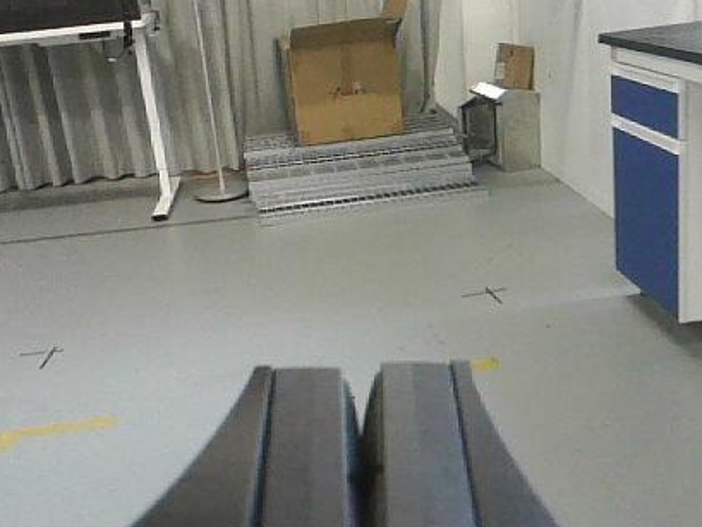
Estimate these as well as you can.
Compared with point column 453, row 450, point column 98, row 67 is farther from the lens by 4.01 m.
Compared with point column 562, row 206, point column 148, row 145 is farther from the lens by 0.93 m.
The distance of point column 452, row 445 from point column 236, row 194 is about 3.86 m.
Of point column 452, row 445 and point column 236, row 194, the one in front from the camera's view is point column 452, row 445.
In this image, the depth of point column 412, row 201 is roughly 3.57 m.
